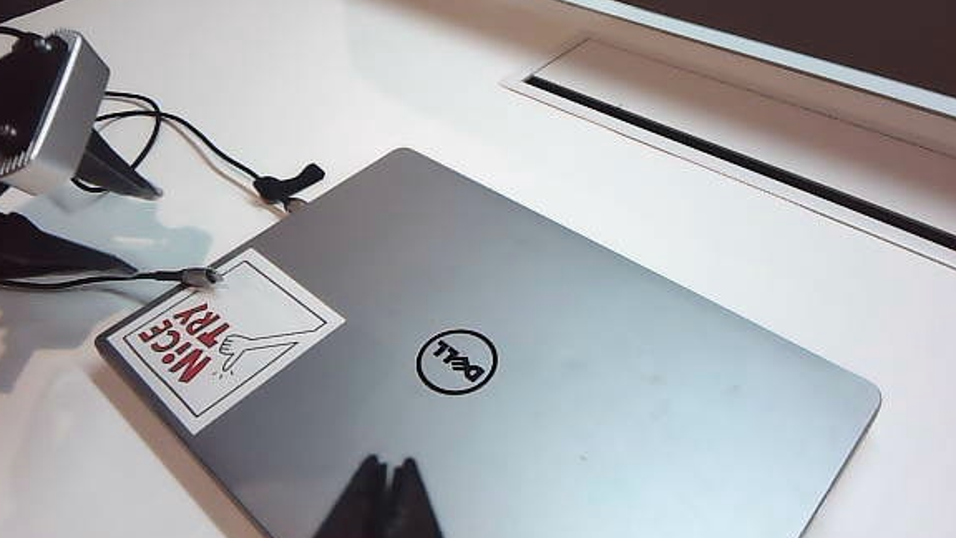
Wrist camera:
Question: Estimate the red-lettered sticker's real width, not how big it looks in the image. Report lengths in cm.
Answer: Roughly 8.9 cm

Question: Which is nearest the camera out of the silver laptop and the red-lettered sticker?
Answer: The silver laptop

